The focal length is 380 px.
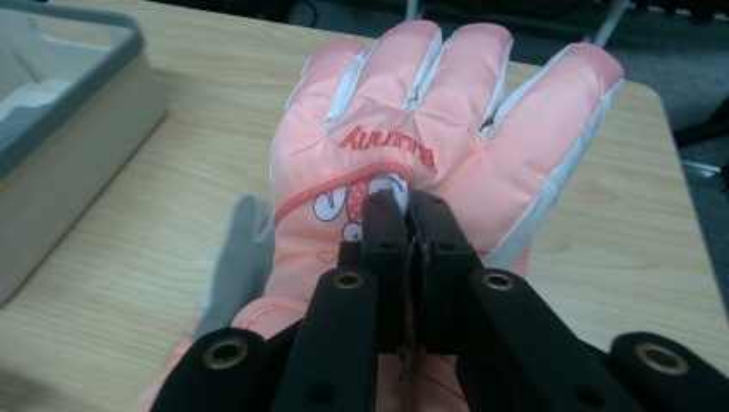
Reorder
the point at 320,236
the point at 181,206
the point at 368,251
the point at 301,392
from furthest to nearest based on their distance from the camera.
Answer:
1. the point at 181,206
2. the point at 320,236
3. the point at 368,251
4. the point at 301,392

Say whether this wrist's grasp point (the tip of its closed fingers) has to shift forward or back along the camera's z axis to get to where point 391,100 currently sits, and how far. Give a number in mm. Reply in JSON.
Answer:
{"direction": "forward", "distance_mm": 30}

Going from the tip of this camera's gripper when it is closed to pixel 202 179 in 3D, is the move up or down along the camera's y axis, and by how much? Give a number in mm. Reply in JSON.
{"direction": "up", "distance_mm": 30}

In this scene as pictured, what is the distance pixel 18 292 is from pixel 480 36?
0.346 metres

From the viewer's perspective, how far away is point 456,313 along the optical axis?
0.080 m

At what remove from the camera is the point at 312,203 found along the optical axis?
0.391ft

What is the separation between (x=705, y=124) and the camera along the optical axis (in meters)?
1.042

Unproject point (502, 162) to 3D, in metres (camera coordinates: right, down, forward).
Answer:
(0.042, -0.013, 0.114)

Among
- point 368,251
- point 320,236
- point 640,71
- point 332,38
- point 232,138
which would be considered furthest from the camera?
point 640,71

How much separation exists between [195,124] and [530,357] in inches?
15.42

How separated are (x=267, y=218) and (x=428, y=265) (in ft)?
0.810

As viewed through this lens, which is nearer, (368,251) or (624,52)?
(368,251)

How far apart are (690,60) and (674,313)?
1.809 meters

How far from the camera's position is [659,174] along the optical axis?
34.5 cm

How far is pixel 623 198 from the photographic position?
12.86 inches

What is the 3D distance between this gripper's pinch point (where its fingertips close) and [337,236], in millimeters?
17

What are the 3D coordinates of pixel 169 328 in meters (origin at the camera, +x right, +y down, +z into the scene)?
(-0.134, 0.085, 0.255)

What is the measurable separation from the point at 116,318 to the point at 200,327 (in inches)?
2.46

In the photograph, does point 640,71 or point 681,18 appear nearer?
point 640,71

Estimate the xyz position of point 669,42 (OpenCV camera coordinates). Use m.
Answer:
(1.324, -0.709, 1.607)

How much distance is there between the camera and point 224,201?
319mm

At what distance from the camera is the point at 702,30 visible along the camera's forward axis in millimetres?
1667

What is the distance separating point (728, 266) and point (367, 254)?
1315mm

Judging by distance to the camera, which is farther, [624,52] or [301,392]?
[624,52]

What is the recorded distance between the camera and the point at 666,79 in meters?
1.442

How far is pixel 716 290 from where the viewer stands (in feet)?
0.906

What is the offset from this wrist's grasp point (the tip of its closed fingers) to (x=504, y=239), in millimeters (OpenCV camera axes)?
(34, 4, 0)
